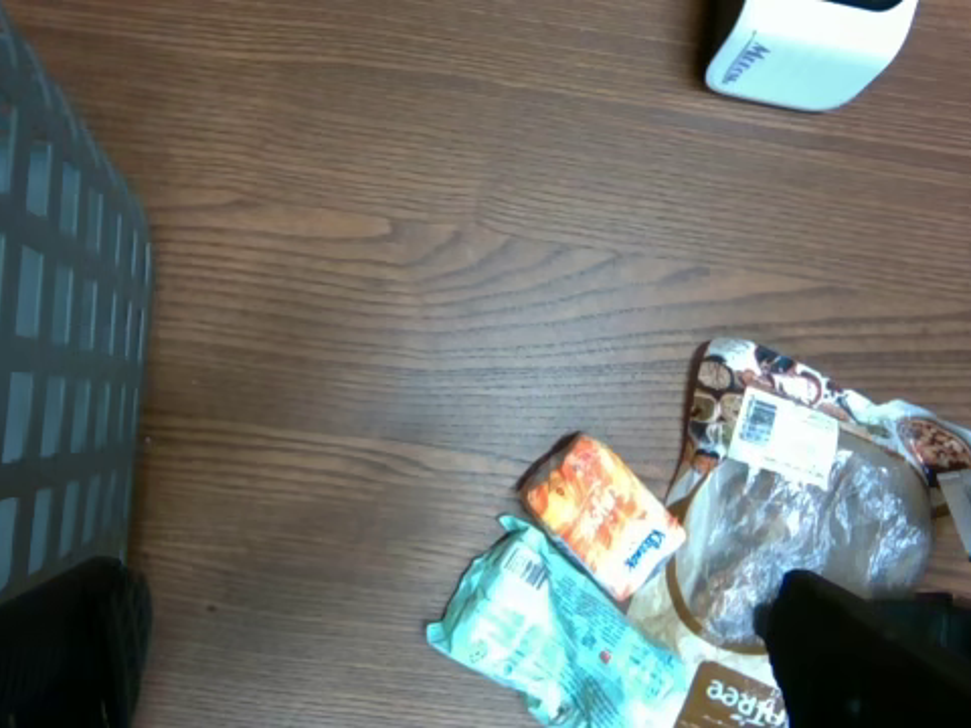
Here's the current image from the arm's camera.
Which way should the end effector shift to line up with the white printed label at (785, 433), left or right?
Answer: right
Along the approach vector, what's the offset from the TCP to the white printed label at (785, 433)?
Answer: ~221 millimeters
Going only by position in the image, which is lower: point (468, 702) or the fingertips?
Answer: point (468, 702)
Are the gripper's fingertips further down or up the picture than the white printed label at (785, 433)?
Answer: down
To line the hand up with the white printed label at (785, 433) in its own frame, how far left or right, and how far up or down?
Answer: right: 174 millimeters; down: 110 millimeters
